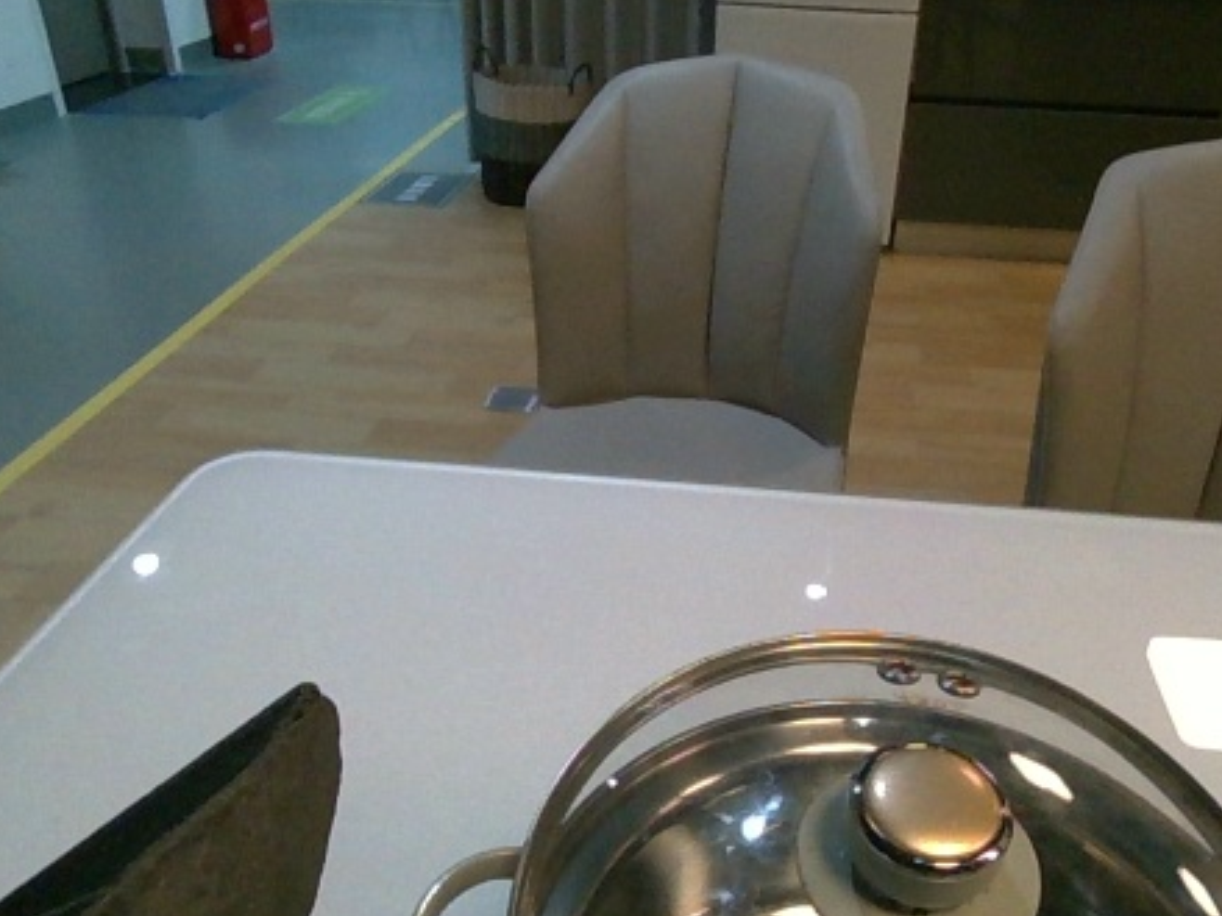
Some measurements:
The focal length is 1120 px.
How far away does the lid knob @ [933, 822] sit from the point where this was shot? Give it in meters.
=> 0.301
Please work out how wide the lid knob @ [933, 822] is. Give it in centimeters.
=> 4.4
